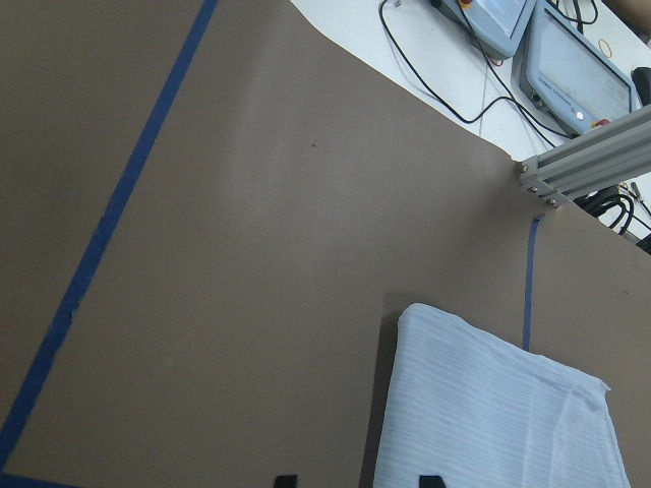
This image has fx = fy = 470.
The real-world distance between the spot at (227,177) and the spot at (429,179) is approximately 0.209 metres.
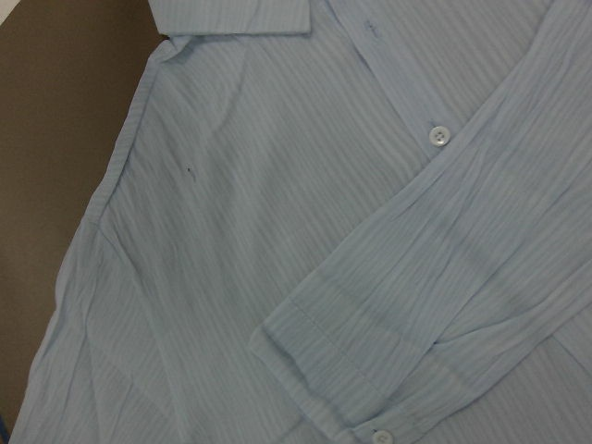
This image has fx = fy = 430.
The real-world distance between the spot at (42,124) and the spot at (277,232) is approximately 0.237 metres.
